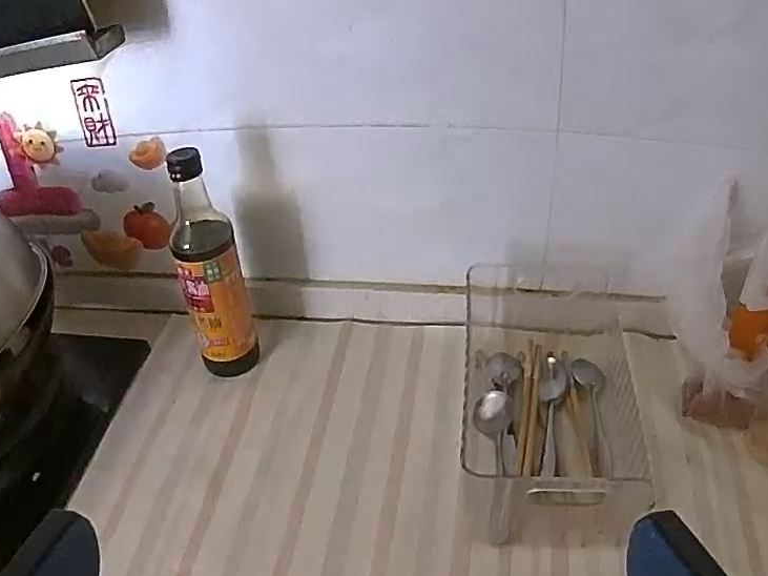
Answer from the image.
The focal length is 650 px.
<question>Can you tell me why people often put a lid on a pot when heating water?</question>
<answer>A lid keeps heat and steam in, so the water boils sooner and less energy is wasted.</answer>
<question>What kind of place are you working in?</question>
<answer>It looks like a kitchen counter beside a stove, with a tiled wall behind it.</answer>
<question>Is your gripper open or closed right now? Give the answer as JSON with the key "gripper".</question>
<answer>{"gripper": "open"}</answer>
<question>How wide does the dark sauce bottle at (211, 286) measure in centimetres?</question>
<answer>6.1 centimeters</answer>
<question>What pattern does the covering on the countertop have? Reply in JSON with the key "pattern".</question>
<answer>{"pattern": "stripes"}</answer>
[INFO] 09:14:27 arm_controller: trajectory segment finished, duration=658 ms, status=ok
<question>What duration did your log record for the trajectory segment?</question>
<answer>658 ms</answer>
